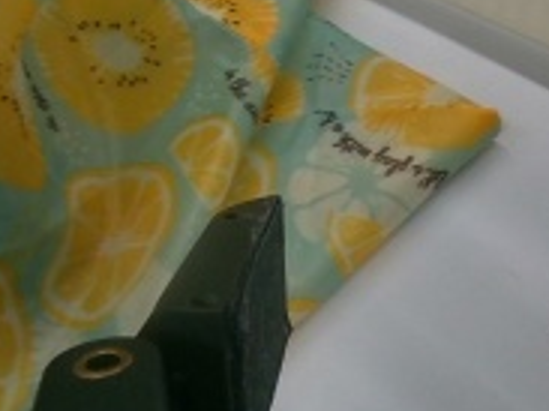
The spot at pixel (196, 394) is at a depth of eight centimetres.
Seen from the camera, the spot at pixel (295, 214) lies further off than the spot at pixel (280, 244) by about six centimetres.
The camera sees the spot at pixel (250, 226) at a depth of ten centimetres.
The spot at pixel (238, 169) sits eighteen centimetres from the camera.
